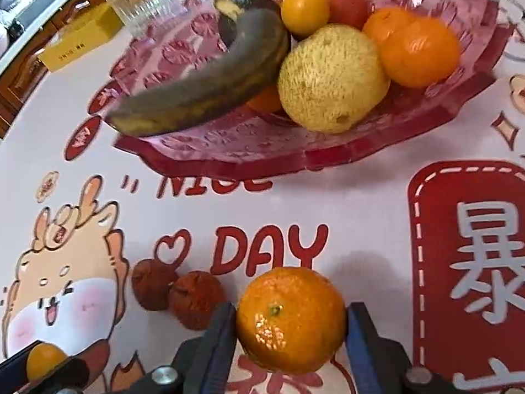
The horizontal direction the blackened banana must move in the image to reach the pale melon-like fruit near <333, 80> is right.
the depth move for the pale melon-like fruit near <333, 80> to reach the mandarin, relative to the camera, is closer
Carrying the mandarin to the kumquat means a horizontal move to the left in the frame.
